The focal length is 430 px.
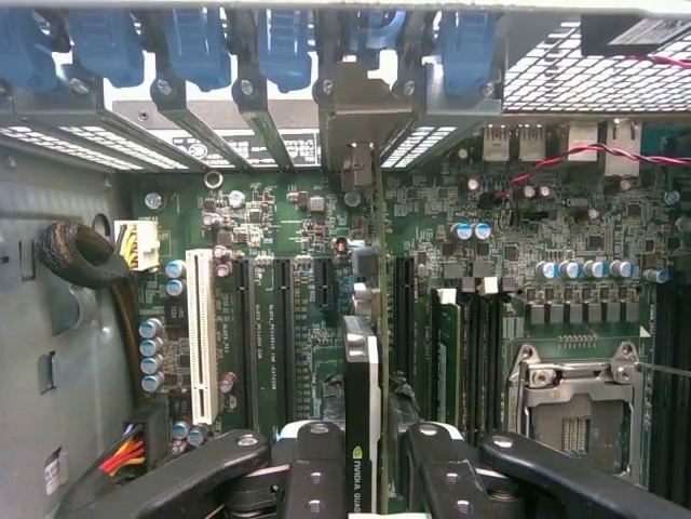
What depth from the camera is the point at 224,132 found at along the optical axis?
0.448 feet

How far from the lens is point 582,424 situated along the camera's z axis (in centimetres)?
23.0

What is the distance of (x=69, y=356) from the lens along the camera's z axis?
0.172m

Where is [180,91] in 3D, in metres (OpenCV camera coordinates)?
(-0.041, -0.043, 0.105)

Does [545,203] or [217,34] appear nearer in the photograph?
[217,34]

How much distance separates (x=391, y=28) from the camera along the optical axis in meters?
0.098

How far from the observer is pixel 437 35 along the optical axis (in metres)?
0.100

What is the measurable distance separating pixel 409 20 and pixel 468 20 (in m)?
0.015

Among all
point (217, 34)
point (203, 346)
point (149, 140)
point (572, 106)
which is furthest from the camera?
point (203, 346)

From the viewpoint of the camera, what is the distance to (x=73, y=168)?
0.575ft

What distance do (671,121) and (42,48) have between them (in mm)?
239

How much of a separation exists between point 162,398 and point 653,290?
267 mm

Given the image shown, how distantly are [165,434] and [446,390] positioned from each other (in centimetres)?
14.2

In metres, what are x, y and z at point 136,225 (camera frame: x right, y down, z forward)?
(-0.095, -0.018, 0.193)

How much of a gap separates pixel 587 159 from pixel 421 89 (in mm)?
125

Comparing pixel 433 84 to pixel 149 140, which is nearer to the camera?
pixel 433 84

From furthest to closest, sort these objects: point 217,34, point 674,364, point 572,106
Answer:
point 674,364, point 572,106, point 217,34

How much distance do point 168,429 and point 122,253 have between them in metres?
0.095

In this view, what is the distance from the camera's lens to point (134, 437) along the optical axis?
196 millimetres

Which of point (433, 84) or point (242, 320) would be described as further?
point (242, 320)

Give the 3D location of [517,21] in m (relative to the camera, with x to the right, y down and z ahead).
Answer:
(0.040, -0.056, 0.096)

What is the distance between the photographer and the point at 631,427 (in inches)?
9.09

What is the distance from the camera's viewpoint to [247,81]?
10.5 centimetres
